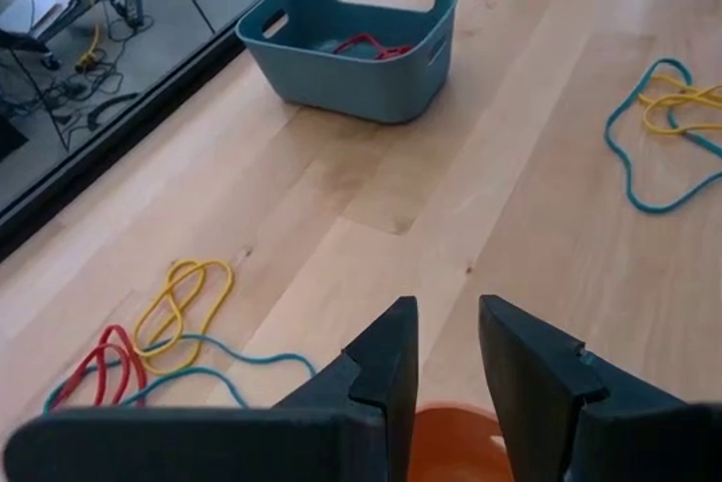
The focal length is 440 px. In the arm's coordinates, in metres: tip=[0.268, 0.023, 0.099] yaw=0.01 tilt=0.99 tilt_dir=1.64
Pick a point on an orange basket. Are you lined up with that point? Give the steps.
Orange basket: at (459, 449)
Where the gripper would land if lowered vertically: (450, 431)
Gap right in the picture ~ 0.003 m
Gap up in the picture ~ -0.012 m
Picture right, in the arm's axes = (cos(yaw), sin(yaw)) = (cos(0.01), sin(0.01)) = (1.000, 0.010)
Picture up, in the arm's axes = (-sin(yaw), cos(yaw)) = (-0.010, 1.000)
Move = gap right * picture right + gap up * picture up = 0.003 * (1.000, 0.010) + (-0.012) * (-0.010, 1.000) = (0.003, -0.012) m
New position = tip + move = (0.268, 0.023) + (0.003, -0.012) = (0.271, 0.011) m
Distance to move = sqrt(0.003**2 + (-0.012)**2) = 0.012 m
Lined up (within 0.02 m)? 0.012 < 0.02, so yes
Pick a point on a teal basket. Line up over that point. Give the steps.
Teal basket: at (292, 31)
Where the gripper would land if lowered vertically: (450, 431)
Gap right in the picture ~ -0.115 m
Gap up in the picture ~ 0.317 m
Picture right, in the arm's axes = (cos(yaw), sin(yaw)) = (cos(0.01), sin(0.01)) = (1.000, 0.010)
Picture up, in the arm's axes = (-sin(yaw), cos(yaw)) = (-0.010, 1.000)
Move = gap right * picture right + gap up * picture up = -0.115 * (1.000, 0.010) + 0.317 * (-0.010, 1.000) = (-0.118, 0.316) m
New position = tip + move = (0.268, 0.023) + (-0.118, 0.316) = (0.150, 0.339) m
Distance to move = sqrt((-0.118)**2 + 0.316**2) = 0.337 m
Lined up to begin with (within 0.02 m)? 0.337 >= 0.02, so no
